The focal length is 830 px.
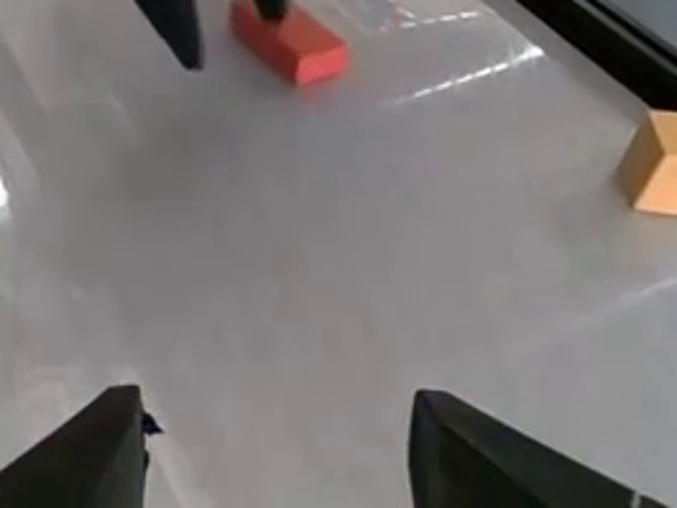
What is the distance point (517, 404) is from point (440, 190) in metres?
0.112

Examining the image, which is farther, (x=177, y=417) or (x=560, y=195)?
(x=560, y=195)

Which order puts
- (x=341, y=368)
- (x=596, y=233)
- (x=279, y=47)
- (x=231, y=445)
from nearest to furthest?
(x=231, y=445)
(x=341, y=368)
(x=596, y=233)
(x=279, y=47)

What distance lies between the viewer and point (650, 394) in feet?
1.035

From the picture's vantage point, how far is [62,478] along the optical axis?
0.073m

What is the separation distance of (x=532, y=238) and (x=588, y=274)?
1.03 inches

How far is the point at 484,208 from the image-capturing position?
1.222 feet

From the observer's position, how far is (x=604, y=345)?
329mm

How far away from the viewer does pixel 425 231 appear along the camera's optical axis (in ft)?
1.171

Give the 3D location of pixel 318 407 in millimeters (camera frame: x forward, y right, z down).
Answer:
(285, -8, 52)

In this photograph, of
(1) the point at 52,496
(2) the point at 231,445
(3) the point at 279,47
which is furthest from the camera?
(3) the point at 279,47

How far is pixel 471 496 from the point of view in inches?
3.49

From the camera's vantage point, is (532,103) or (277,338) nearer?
(277,338)

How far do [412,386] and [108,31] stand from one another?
252 mm

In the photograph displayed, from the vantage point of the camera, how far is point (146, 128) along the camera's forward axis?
1.228ft

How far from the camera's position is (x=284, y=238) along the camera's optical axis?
0.339m

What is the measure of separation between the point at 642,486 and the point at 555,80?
23.4cm

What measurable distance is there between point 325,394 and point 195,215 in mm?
99

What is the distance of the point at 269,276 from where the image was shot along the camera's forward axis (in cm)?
32.3

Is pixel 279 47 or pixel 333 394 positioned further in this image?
pixel 279 47

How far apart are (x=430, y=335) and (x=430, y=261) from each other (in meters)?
0.039

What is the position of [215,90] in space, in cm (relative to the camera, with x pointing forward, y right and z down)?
(40.3, -6.0, -7.9)

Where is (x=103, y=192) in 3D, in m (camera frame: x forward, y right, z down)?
(0.341, -0.099, -0.026)
